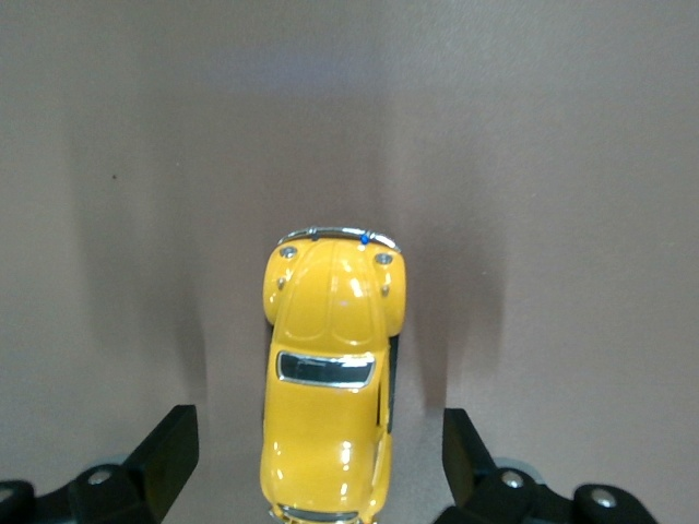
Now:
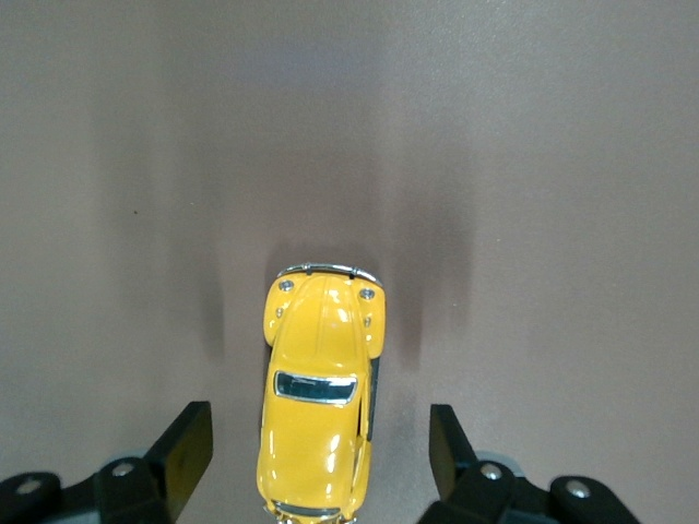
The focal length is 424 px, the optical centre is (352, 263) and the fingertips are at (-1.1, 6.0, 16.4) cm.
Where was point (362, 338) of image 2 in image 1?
[379, 312]
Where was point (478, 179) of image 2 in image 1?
[509, 124]
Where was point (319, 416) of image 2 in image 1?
[330, 402]
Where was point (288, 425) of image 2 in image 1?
[295, 414]
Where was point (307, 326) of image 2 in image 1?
[314, 299]
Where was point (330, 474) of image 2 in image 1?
[345, 472]
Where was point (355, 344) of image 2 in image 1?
[371, 318]
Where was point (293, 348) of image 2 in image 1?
[298, 325]
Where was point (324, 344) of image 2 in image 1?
[335, 319]
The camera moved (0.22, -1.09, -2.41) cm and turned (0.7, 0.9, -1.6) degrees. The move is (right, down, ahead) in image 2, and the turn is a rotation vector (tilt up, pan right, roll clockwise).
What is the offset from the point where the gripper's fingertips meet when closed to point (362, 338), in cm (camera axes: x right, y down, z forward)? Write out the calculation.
In image 1: (379, 312)
Lens distortion: small
With the camera's turn undone = (379, 312) rotated by (-0.7, -0.9, 1.6) degrees = (371, 318)
Disparity in y = 318 − 338 = -20 px
Pixels from centre = 318 − 263 = 55 px
Depth = (focal length × move down − pixels from centre × move ahead) ÷ disparity = (424 × (-1.09) − 55 × (-2.41)) ÷ (-20) = (-462.16 − (-132.55)) ÷ (-20) = -329.61 ÷ (-20) = 16.5 cm
Right of the camera = (x − centre x) × depth ÷ focal length = (362 − 352) × 16.5 ÷ 424 = 0.4 cm
Down from the camera = (y − centre y) × depth ÷ focal length = (338 − 263) × 16.5 ÷ 424 = 2.9 cm
From the fingertips = (right, down, depth) − fingertips = (0.4, 2.9, 16.5) − (-1.1, 6.0, 16.4) = (1.5, -3.1, 0.1) cm
Between the fingers? no
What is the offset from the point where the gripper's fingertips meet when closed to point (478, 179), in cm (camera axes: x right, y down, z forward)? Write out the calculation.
In image 1: (509, 124)
Lens distortion: small
With the camera's turn undone = (509, 124) rotated by (-0.7, -0.9, 1.6) degrees = (505, 135)
Disparity in y = 135 − 179 = -44 px
Pixels from centre = 135 − 263 = -128 px
Depth = (focal length × move down − pixels from centre × move ahead) ÷ disparity = (424 × (-1.09) − (-128) × (-2.41)) ÷ (-44) = (-462.16 − 308.48) ÷ (-44) = -770.64 ÷ (-44) = 17.5 cm
Right of the camera = (x − centre x) × depth ÷ focal length = (478 − 352) × 17.5 ÷ 424 = 5.2 cm
Down from the camera = (y − centre y) × depth ÷ focal length = (179 − 263) × 17.5 ÷ 424 = -3.5 cm
From the fingertips = (right, down, depth) − fingertips = (5.2, -3.5, 17.5) − (-1.1, 6.0, 16.4) = (6.3, -9.5, 1.1) cm
Between the fingers? no
